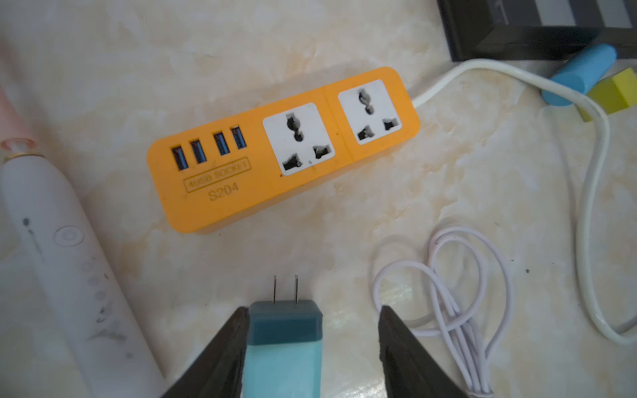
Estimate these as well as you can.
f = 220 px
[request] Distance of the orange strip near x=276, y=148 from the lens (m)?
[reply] It's about 0.12 metres away.
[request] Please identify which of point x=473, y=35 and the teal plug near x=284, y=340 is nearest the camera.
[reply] the teal plug near x=284, y=340
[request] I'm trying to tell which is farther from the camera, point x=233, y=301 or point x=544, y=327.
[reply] Point x=544, y=327 is further.
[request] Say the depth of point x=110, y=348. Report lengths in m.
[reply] Approximately 0.11 metres.
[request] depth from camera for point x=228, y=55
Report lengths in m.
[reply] Its depth is about 0.16 metres.
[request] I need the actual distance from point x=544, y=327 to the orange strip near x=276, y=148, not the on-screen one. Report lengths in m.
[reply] They're about 0.24 metres apart.
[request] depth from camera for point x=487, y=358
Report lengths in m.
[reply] It's about 0.16 metres away.
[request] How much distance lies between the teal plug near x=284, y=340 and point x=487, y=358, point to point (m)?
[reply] It's about 0.15 metres.
